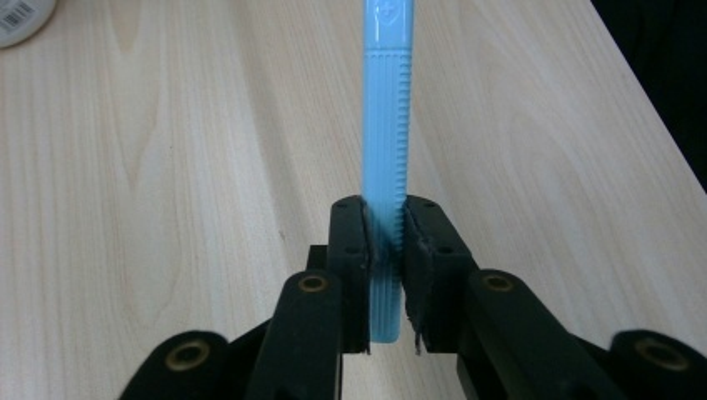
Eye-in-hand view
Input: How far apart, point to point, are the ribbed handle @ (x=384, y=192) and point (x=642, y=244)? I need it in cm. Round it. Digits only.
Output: 14
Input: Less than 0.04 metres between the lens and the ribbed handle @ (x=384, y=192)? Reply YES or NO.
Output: NO
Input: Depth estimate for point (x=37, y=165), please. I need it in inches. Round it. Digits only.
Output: 8
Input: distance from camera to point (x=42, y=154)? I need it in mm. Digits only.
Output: 196
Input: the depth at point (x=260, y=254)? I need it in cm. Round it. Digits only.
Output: 17
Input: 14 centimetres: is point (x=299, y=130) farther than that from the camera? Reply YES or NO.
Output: YES
